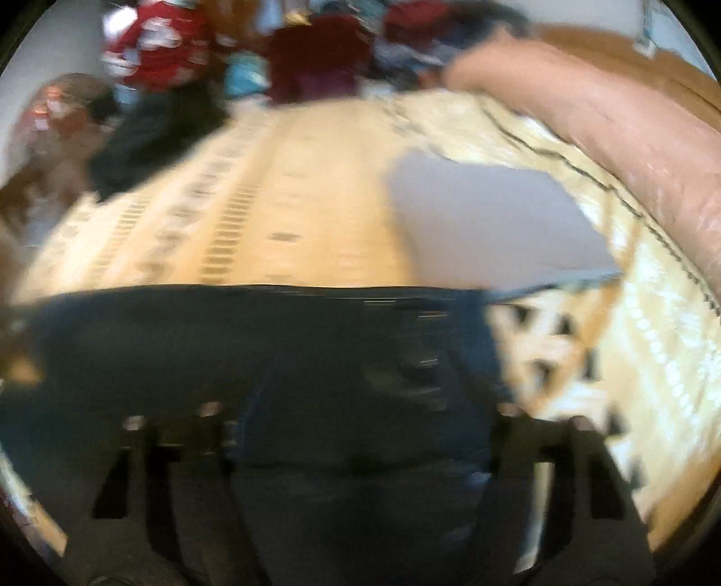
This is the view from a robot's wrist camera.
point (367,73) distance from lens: 114 centimetres
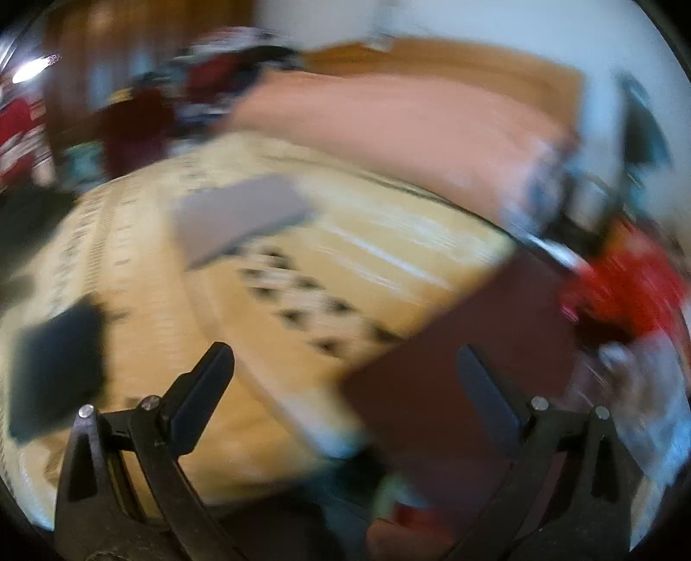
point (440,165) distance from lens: 48 centimetres
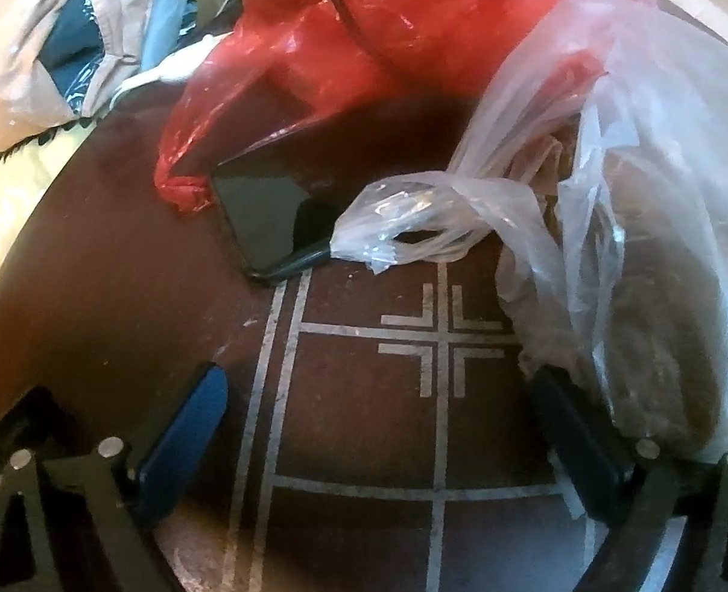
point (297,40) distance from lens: 14 centimetres
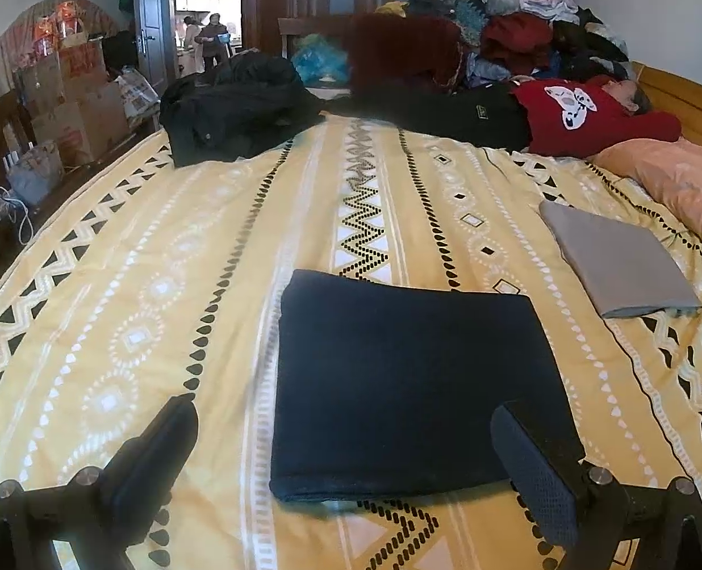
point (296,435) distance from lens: 29 centimetres
